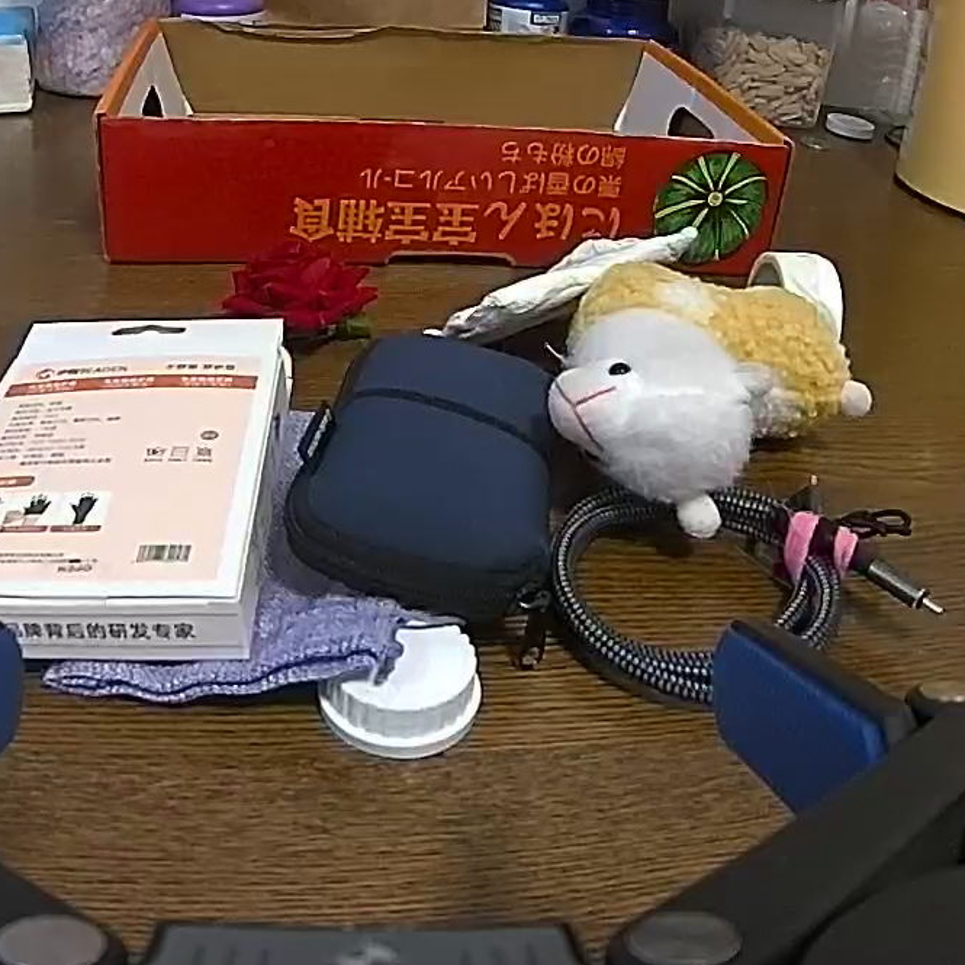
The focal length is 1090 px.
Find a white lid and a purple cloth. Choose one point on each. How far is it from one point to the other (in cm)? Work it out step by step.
White lid: pixel (430, 700), depth ≈ 24.8 cm
Purple cloth: pixel (317, 627), depth ≈ 25.7 cm
Difference across the image ≈ 3.1 cm
Depth difference = 25.7 − 24.8 = 0.9 cm
Distance = √(difference across the image² + depth difference²) = √(3.1² + 0.9²) = 3.2 cm
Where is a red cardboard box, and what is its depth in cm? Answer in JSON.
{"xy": [437, 142], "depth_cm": 46.5}
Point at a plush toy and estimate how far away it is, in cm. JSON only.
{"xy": [679, 372], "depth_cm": 30.4}
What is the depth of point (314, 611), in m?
0.265
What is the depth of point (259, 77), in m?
0.666
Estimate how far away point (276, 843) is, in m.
0.226
